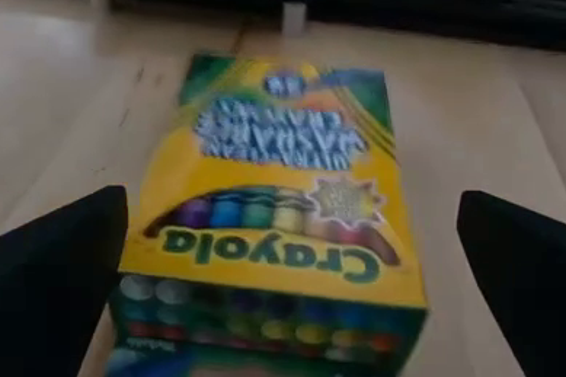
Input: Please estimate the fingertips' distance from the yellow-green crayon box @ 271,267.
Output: Approximately 0.014 m.
